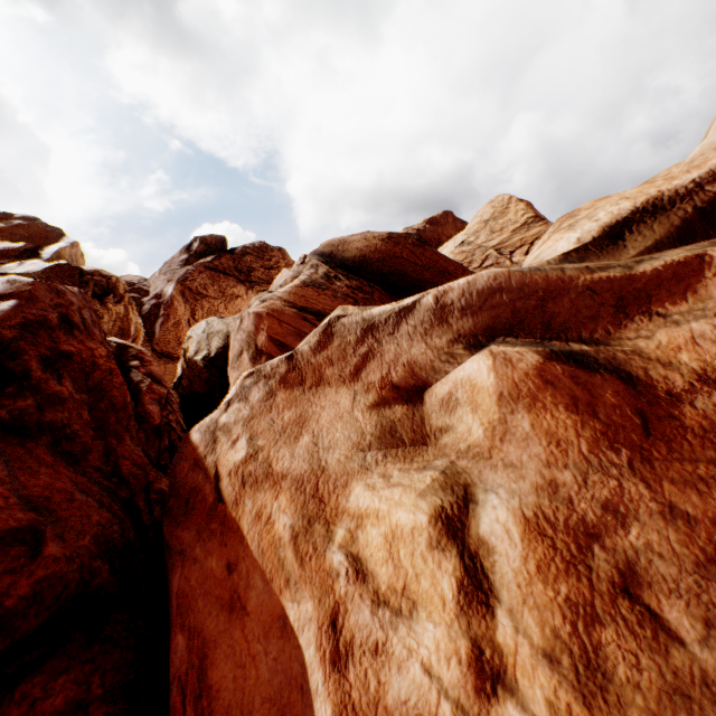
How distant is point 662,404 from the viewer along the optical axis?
2893mm

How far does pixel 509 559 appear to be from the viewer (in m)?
2.91

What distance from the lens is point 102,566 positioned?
4.53 m

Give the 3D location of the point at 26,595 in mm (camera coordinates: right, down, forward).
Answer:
(-3286, 2355, 3547)

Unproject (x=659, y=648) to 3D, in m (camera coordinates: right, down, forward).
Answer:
(1.98, 1.91, 2.35)

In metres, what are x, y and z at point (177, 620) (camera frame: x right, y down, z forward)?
(-2.11, 3.06, 4.17)

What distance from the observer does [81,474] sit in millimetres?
5570

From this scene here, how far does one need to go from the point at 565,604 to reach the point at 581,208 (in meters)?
6.07

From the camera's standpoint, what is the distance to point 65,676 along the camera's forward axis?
354 cm

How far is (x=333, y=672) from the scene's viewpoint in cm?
319

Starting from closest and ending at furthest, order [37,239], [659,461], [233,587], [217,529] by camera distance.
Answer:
[659,461], [233,587], [217,529], [37,239]

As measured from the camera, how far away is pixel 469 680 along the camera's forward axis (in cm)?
267

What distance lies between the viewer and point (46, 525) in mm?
4133

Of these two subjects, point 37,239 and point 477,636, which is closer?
point 477,636

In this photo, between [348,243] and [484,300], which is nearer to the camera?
[484,300]

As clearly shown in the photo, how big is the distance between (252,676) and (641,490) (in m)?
4.01

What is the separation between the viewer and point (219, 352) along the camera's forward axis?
45.8ft

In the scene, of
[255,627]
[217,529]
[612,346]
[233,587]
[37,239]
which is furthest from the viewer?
[37,239]

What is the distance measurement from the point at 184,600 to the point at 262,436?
2.08 m

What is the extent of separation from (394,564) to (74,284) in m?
16.0

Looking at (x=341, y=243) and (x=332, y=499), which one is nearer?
(x=332, y=499)

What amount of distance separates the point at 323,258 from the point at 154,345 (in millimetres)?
24897

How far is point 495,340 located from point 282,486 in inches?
122
